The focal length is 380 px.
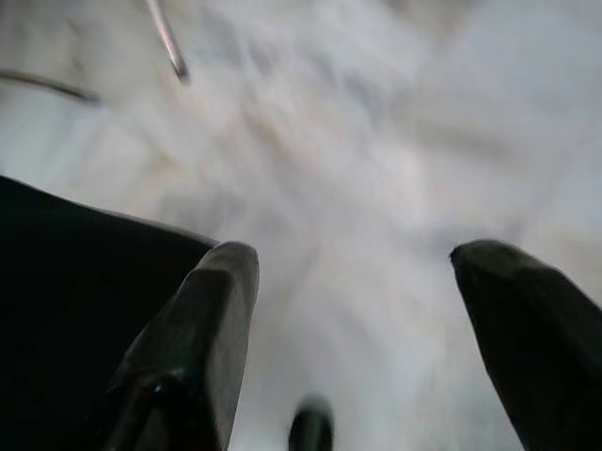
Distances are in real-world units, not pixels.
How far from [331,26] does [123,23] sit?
1.454 ft

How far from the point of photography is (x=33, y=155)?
78.3 cm

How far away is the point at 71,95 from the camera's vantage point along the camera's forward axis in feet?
2.595

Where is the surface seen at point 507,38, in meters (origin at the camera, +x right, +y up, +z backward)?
(0.423, 0.374, -0.767)

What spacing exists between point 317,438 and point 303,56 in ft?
2.197

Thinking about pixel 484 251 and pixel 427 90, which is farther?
pixel 427 90

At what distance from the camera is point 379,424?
564 mm

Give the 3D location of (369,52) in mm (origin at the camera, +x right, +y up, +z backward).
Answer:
(134, 332, -735)

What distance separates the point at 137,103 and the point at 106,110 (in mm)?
68

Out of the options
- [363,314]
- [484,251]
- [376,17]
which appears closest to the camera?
[484,251]

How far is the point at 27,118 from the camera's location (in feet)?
2.617

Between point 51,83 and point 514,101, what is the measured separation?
3.151 feet

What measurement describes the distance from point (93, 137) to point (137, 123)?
9.9 centimetres

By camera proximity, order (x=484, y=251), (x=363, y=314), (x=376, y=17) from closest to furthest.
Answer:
(x=484, y=251) → (x=363, y=314) → (x=376, y=17)

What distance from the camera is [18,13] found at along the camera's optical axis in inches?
33.32

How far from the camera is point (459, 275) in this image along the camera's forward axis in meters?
0.095

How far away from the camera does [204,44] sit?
769 mm

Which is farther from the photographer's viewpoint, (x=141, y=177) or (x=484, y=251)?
(x=141, y=177)

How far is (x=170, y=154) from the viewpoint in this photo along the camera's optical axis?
74.6 centimetres

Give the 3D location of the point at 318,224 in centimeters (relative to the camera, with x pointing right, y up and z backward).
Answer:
(3.0, -0.4, -65.1)

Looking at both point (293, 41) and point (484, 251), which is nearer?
point (484, 251)

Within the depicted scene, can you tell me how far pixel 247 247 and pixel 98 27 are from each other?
0.923 m

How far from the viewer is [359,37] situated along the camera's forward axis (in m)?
0.742
